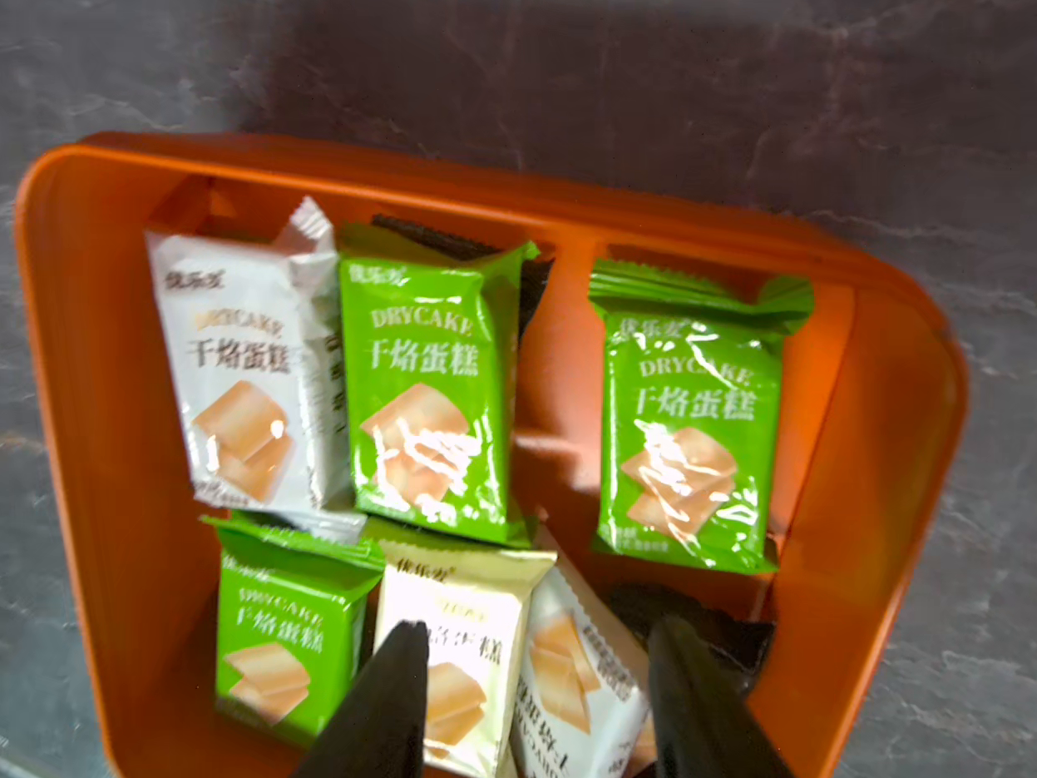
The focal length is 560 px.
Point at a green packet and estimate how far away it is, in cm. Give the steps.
Pixel: (693, 344)
Edges: (676, 564), (703, 279)
Span in the image = √((703 − 676)² + (564 − 279)²) = 286 px
Actual span ≈ 7.7 cm
Depth = focal length × actual span / span in the image = 560 × 7.7 / 286 = 15.1 cm
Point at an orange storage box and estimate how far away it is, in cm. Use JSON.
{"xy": [139, 517], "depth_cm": 16.4}
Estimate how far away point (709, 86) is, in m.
0.138
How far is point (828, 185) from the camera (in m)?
0.139
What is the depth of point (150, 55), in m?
0.165
